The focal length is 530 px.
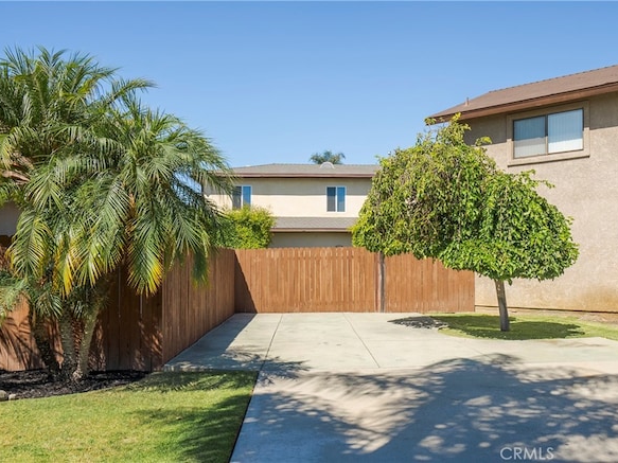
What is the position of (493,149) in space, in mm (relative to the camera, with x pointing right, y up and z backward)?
(6280, 2778, -17977)

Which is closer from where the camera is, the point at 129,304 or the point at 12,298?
the point at 12,298

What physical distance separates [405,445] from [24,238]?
513cm

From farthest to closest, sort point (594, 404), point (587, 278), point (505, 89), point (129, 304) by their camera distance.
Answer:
point (505, 89), point (587, 278), point (129, 304), point (594, 404)

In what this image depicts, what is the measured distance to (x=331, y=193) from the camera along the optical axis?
94.1ft

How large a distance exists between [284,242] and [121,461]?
22.9 meters

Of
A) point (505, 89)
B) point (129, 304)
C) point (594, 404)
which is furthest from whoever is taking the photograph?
point (505, 89)

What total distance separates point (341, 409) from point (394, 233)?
7040 millimetres

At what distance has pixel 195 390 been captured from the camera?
7351 millimetres

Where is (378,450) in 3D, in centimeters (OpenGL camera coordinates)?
(65, -204, -493)

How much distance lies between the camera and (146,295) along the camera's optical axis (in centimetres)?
856

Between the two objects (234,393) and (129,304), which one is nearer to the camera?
(234,393)

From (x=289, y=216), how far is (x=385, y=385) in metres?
21.1

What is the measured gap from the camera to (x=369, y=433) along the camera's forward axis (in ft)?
17.8

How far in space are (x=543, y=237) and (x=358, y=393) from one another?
21.5 ft

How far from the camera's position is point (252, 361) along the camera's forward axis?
943 cm

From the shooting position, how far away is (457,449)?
4.92 m

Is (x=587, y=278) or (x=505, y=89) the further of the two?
(x=505, y=89)

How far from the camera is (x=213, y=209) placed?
313 inches

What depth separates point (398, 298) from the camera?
18569mm

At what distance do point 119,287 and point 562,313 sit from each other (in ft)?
44.4

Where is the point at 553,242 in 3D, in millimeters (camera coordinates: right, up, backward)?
(5399, -234, -11618)

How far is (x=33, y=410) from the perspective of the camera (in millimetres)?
6333
